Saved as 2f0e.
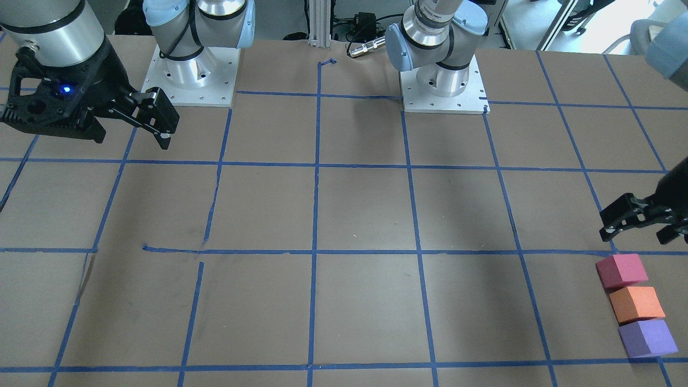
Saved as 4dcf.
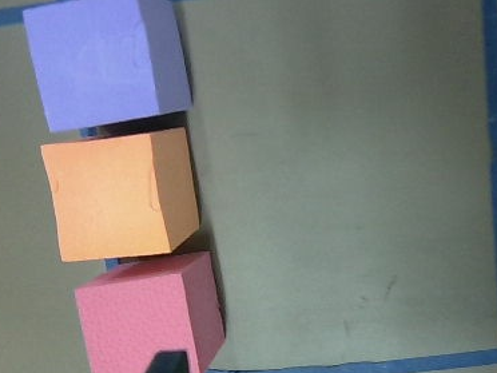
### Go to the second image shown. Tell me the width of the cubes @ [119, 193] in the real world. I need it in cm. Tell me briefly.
The real width of the cubes @ [119, 193] is roughly 7.7 cm.

